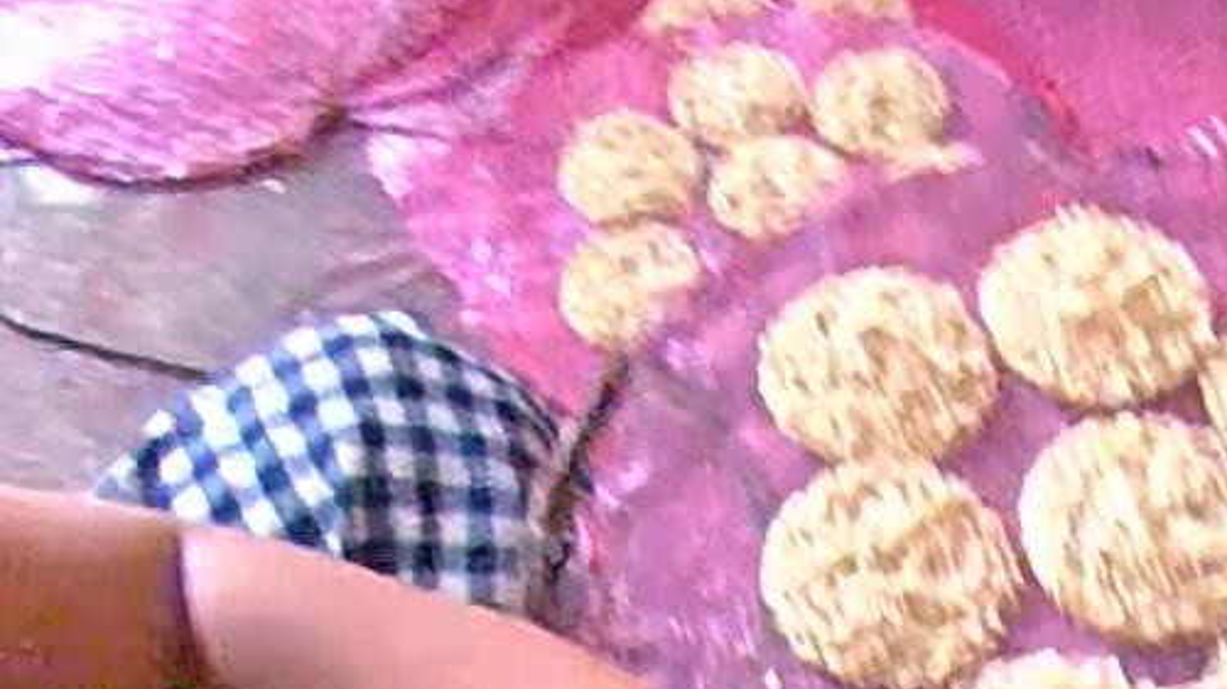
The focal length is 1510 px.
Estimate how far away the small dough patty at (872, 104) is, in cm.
87.9
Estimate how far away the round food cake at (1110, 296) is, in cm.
53.4
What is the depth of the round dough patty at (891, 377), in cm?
52.1
